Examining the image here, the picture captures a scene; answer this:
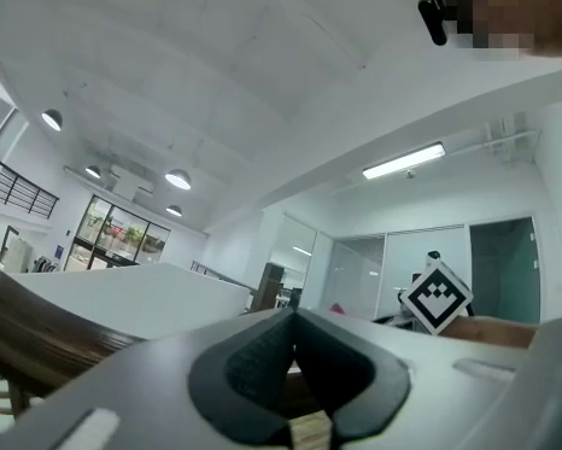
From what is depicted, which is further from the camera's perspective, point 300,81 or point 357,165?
point 300,81

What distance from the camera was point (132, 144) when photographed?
12.012 feet

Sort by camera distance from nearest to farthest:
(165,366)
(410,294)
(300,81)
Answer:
(165,366) < (410,294) < (300,81)

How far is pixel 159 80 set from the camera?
7.222ft

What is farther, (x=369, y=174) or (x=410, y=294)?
(x=369, y=174)

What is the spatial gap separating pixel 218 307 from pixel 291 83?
2.702 metres

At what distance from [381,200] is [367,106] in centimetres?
197.1

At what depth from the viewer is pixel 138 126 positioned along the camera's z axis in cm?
314.7

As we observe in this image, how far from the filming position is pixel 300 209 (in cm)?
312.1

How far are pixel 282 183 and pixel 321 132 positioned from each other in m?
0.649

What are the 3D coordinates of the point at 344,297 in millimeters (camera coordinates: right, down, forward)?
(1030, 1200, 2770)

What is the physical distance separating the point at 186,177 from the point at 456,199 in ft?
13.176

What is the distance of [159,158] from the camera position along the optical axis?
4082 millimetres

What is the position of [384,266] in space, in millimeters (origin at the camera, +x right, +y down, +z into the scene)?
(1485, 602, 2364)

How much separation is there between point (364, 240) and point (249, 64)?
316.2 centimetres

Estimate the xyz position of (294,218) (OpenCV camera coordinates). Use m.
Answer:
(0.237, -0.104, 3.118)

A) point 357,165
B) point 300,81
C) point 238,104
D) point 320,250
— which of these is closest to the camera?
point 357,165

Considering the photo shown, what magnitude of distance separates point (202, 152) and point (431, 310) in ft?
14.130

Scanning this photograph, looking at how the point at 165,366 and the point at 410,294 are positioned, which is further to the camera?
the point at 410,294

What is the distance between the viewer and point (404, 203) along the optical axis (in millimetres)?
2405

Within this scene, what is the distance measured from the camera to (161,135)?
3348 millimetres

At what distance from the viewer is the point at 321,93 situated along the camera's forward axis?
6.739 feet

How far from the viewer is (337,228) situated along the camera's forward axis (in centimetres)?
340.2
